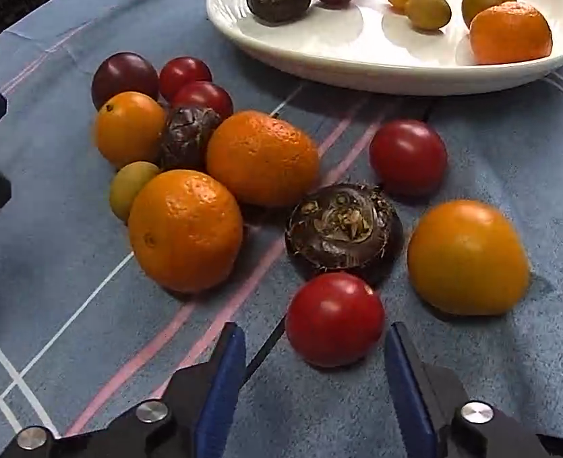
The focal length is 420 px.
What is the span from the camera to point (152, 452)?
0.226 feet

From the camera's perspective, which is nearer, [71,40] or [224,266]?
[224,266]

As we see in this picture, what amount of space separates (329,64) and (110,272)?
0.129m

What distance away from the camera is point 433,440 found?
0.069 m

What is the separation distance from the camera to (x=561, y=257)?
136 millimetres

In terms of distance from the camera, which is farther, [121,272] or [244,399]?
[121,272]

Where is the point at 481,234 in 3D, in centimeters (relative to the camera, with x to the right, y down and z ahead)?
(6.0, 0.2, 11.5)

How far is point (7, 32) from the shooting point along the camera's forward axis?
15.31 inches

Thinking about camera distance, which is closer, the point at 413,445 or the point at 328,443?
the point at 413,445

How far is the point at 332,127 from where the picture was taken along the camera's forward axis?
0.198m

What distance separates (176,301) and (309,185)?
0.067m

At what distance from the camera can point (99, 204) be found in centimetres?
19.0

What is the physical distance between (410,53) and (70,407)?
0.243 meters

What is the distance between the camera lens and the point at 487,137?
0.177 m

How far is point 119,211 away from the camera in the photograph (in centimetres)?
16.9

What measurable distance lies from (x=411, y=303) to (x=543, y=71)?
13.1 centimetres

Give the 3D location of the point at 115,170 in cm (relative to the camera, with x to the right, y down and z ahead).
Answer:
(-8.7, -3.0, 20.3)

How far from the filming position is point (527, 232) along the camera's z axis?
145 millimetres

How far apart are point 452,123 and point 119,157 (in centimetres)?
16.0

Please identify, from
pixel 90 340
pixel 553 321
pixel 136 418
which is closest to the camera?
pixel 136 418

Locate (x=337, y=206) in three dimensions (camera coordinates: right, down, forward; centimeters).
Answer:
(2.0, -0.8, 14.5)

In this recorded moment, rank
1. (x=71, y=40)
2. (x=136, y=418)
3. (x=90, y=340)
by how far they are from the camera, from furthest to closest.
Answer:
1. (x=71, y=40)
2. (x=90, y=340)
3. (x=136, y=418)

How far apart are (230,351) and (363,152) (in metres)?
0.115
